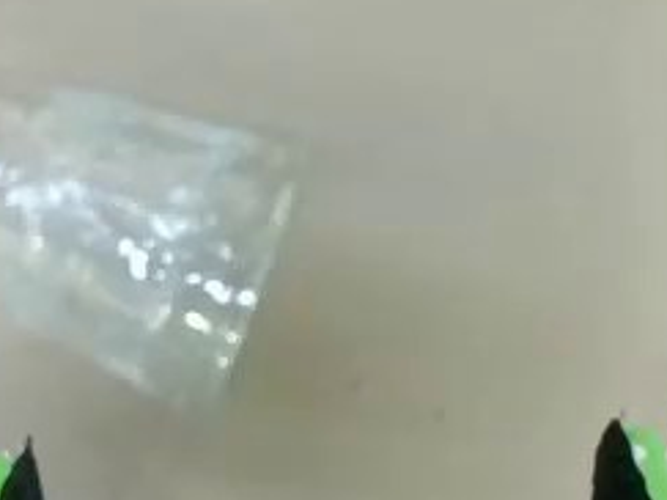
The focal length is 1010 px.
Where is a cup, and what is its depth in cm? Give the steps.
Position in the image: (91, 243)
Endpoints: (36, 328), (128, 96)
Apparent size = √((128 − 36)² + (328 − 96)²) = 250 px
Actual size ≈ 8.0 cm
Depth = focal length × actual size ÷ apparent size = 1010 × 8.0 ÷ 250 = 32.3 cm
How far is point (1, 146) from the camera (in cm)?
31.2
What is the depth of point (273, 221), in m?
0.33
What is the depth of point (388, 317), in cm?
33.4
